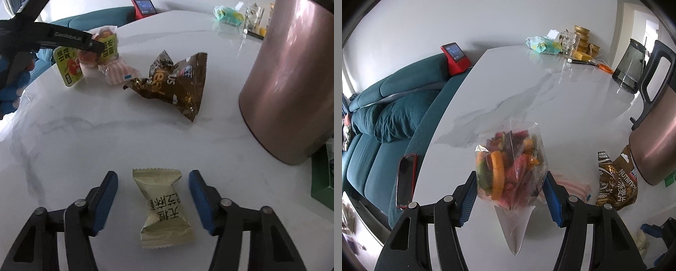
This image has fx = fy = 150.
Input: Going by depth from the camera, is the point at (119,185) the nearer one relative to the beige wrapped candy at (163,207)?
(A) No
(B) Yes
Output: (A) No
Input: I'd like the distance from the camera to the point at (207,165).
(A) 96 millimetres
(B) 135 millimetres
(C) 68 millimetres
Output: (B) 135 millimetres
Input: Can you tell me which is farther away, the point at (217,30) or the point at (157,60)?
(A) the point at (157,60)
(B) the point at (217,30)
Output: (B) the point at (217,30)
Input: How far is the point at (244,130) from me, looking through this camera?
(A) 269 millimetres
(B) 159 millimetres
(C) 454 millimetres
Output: (B) 159 millimetres
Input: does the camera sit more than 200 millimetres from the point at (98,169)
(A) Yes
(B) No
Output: (B) No
